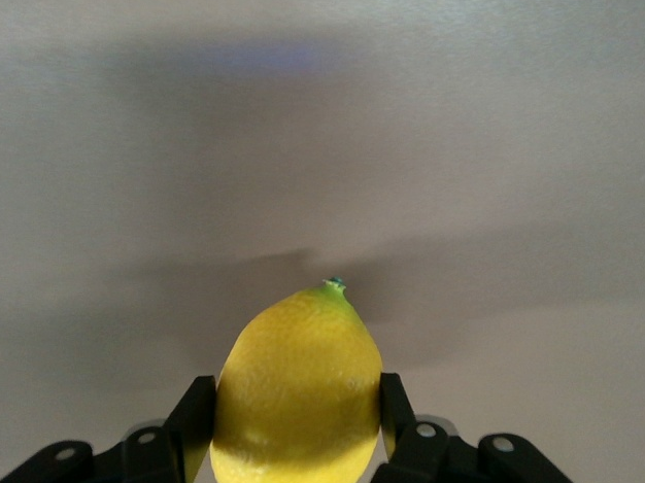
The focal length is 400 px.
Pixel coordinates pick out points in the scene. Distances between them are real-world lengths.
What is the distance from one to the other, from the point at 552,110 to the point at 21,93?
0.721 feet

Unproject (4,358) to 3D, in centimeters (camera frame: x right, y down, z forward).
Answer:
(-18.9, 7.0, 23.5)

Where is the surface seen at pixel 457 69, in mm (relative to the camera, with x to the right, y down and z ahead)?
(53, -68, 156)

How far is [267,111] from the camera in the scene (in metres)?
0.166

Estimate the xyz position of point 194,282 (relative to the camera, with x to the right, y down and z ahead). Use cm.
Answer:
(-6.6, 2.1, 20.6)

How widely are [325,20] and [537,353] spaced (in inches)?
7.92

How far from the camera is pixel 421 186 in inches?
7.01

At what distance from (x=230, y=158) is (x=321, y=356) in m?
0.095

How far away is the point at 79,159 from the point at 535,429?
298mm

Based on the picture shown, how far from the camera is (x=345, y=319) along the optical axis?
5.93 inches

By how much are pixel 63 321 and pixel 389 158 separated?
198 mm

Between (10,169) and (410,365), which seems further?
(410,365)

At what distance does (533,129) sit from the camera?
6.49 inches

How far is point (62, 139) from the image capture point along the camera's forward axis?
0.174m

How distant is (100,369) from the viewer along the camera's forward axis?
0.236m

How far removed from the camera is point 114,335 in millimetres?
224

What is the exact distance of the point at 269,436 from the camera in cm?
12.5

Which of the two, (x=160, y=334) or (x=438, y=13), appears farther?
(x=160, y=334)

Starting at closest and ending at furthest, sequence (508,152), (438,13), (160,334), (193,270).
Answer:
(438,13) → (508,152) → (193,270) → (160,334)

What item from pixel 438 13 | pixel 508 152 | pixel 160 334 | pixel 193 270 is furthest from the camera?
pixel 160 334

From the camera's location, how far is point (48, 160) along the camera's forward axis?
0.585 ft

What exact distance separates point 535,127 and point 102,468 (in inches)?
7.55
